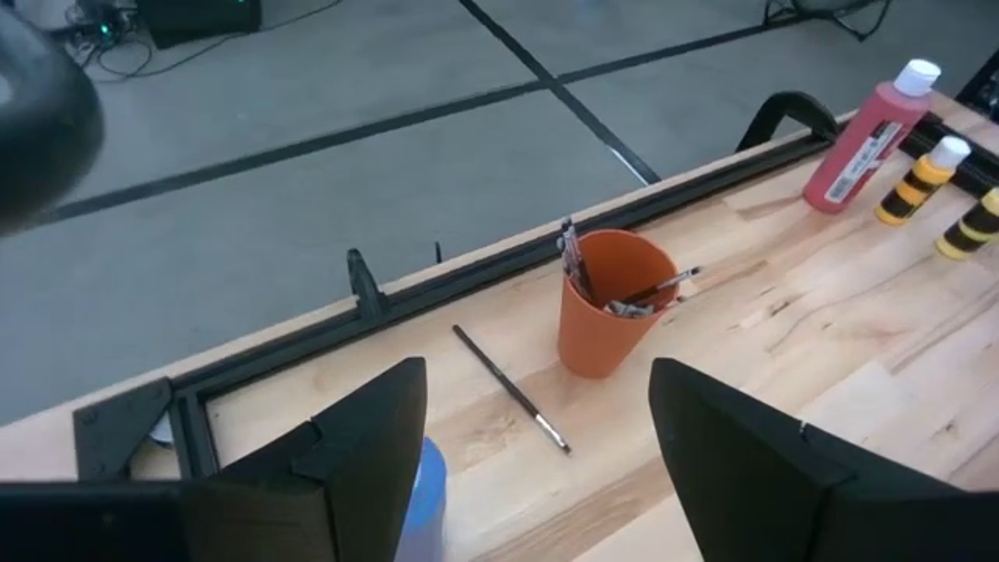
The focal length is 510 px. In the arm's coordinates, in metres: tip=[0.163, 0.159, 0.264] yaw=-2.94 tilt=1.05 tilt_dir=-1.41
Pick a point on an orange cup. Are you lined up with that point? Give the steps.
Orange cup: pixel (614, 305)
Where the gripper would land if it went straight down: below the image
Gap right in the image ≈ 0.068 m
Gap up in the image ≈ 0.140 m
Image right, in the arm's axes = (cos(yaw), sin(yaw)) = (cos(-2.94), sin(-2.94)) = (-0.980, -0.200)
Image up, in the arm's axes = (-sin(yaw), cos(yaw)) = (0.200, -0.980)
Move = gap right · image right + gap up · image up = 0.068 · (-0.980, -0.200) + 0.140 · (0.200, -0.980) = (-0.039, -0.151) m
Goal = tip + move = (0.163, 0.159) + (-0.039, -0.151) = (0.124, 0.008) m
Length of the move = √((-0.039)² + (-0.151)²) = 0.156 m
Lined up (within 0.02 m)? 0.156 ≥ 0.02, so no
